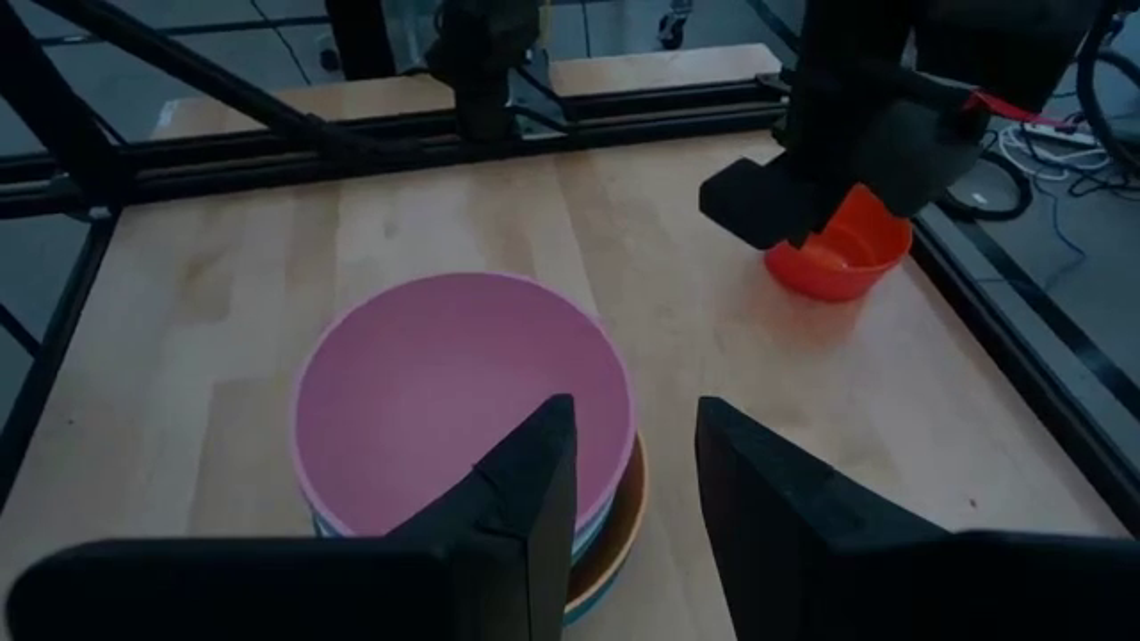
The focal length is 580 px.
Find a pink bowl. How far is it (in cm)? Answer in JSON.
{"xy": [440, 362], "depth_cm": 31.5}
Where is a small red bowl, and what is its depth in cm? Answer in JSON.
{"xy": [829, 269], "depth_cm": 47.2}
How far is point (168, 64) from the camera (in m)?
0.467
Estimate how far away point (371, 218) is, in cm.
55.4
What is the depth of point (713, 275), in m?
0.516
